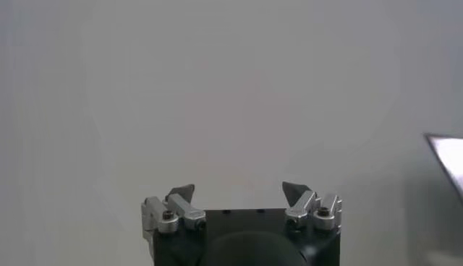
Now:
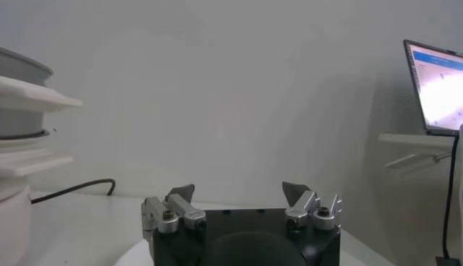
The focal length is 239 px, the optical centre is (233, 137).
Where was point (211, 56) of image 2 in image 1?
[211, 172]
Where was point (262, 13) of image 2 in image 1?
[263, 121]
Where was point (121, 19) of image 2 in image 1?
[114, 144]
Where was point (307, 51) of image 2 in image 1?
[317, 154]
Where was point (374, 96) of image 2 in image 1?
[404, 195]
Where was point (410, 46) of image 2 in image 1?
[433, 139]
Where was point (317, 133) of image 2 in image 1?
[345, 249]
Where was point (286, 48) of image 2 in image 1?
[293, 153]
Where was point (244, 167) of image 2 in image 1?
out of view
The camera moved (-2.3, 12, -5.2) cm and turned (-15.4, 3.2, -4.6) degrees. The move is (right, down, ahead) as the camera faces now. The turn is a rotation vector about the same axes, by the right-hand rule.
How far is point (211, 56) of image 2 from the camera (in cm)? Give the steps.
In image 1: (211, 172)
Lens distortion: small
Corrected for the turn = (211, 172) rotated by (15.4, -3.2, 4.6) degrees = (197, 105)
Parallax in y = 105 − 56 = 49 px
Pixels from centre = 105 − 137 = -32 px
Depth = (focal length × move down − pixels from centre × move ahead) ÷ parallax = (239 × 12 − (-32) × (-5.2)) ÷ 49 = (2868 − 166.4) ÷ 49 = 2701.6 ÷ 49 = 55.1 cm
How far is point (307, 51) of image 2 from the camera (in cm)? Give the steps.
In image 1: (317, 154)
Lens distortion: small
Corrected for the turn = (317, 154) rotated by (15.4, -3.2, 4.6) degrees = (304, 96)
Parallax in y = 96 − 51 = 45 px
Pixels from centre = 96 − 137 = -41 px
Depth = (focal length × move down − pixels from centre × move ahead) ÷ parallax = (239 × 12 − (-41) × (-5.2)) ÷ 45 = (2868 − 213.2) ÷ 45 = 2654.8 ÷ 45 = 59.0 cm
